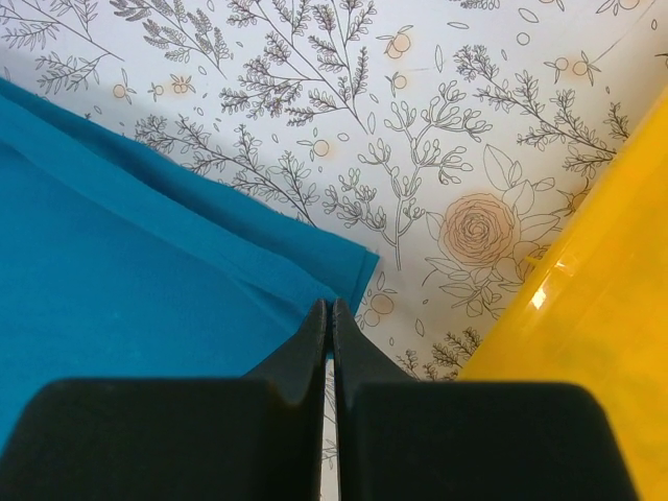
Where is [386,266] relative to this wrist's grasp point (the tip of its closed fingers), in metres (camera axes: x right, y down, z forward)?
(0.030, -0.013, 0.079)

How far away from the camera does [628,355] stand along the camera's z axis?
0.204 metres

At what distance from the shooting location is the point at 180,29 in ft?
0.791

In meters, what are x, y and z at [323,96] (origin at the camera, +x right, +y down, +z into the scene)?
(-0.006, -0.088, 0.228)

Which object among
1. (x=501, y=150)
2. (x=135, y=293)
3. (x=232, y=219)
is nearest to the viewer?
(x=501, y=150)

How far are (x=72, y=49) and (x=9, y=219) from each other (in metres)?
0.120

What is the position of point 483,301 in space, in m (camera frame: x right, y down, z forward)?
(0.080, 0.025, 0.219)

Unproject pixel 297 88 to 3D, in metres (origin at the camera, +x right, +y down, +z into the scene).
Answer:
(-0.020, -0.094, 0.230)

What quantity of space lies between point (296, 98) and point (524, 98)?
0.396ft

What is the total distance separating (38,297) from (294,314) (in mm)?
181

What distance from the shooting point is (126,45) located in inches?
9.79

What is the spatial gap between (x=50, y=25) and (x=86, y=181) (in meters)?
0.105

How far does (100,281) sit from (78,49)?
0.147 metres

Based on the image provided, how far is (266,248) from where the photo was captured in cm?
23.5

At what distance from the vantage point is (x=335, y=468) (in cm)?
6.1

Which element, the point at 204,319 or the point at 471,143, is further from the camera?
the point at 204,319

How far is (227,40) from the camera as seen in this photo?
23.6 centimetres

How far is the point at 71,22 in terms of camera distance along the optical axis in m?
0.255

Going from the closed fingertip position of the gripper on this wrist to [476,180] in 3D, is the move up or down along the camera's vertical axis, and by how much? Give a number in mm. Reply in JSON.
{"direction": "up", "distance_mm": 59}

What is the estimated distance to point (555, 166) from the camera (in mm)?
207

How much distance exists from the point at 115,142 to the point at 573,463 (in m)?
0.274

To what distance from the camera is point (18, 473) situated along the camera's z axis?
30 mm

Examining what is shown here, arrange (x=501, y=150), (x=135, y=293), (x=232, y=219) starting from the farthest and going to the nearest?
(x=135, y=293) > (x=232, y=219) > (x=501, y=150)

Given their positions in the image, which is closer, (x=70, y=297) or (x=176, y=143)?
(x=176, y=143)

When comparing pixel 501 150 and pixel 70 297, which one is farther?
pixel 70 297

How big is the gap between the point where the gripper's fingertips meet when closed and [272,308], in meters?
0.101

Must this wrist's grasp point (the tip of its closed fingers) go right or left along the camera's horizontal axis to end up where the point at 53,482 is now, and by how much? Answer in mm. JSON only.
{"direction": "left", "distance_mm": 19}
